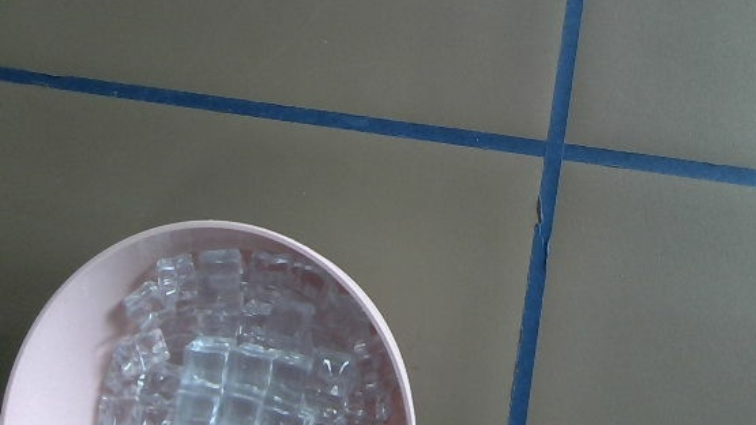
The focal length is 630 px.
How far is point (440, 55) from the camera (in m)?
0.396
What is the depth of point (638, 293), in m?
0.365
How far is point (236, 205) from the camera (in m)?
0.401
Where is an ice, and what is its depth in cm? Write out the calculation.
Location: (249, 363)
Endpoints: (245, 391), (252, 344)
Apparent size = sqrt((252 - 245)**2 + (391 - 344)**2) = 48 px
Actual size ~ 2.4 cm
Distance = focal length * actual size / apparent size = 630 * 2.4 / 48 = 31.5 cm
